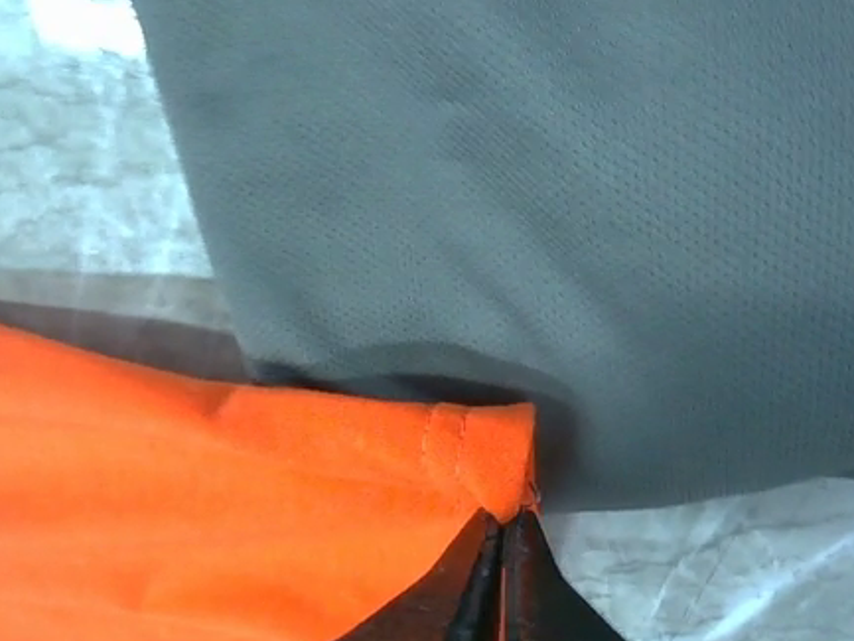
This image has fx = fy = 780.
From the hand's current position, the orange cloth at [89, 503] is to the left.
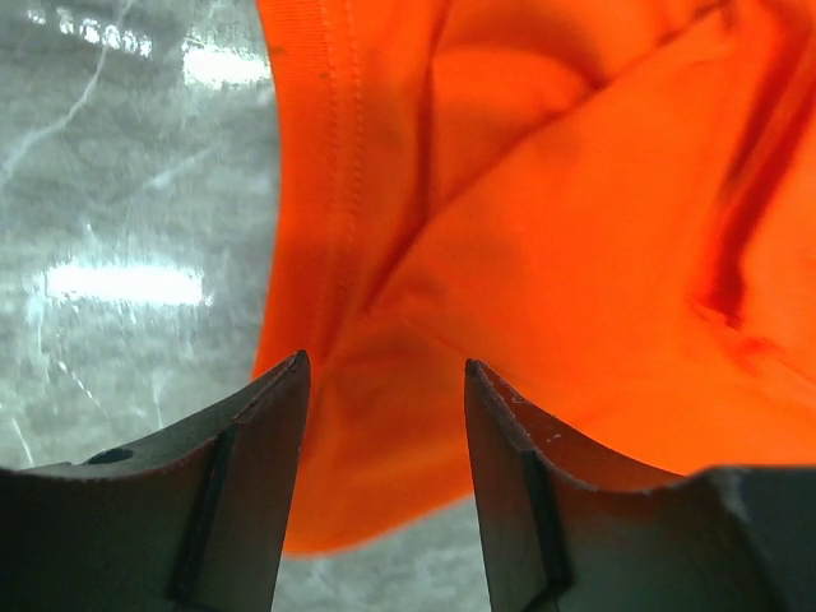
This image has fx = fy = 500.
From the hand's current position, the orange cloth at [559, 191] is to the right.
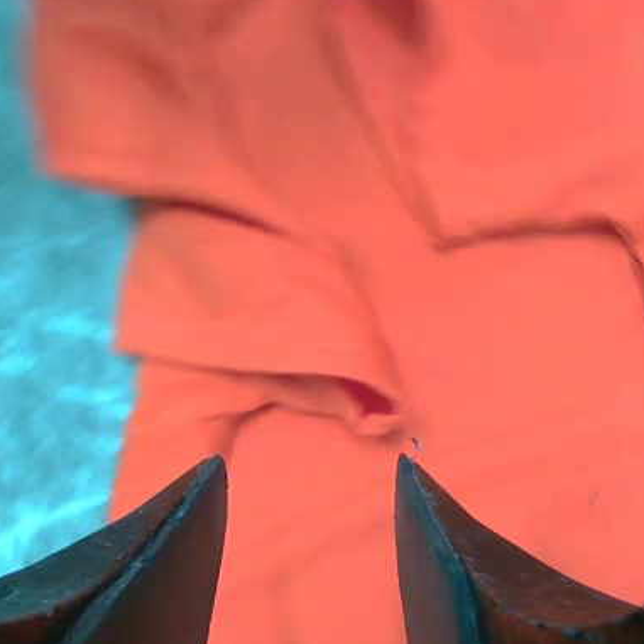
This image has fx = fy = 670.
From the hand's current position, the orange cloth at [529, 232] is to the right.
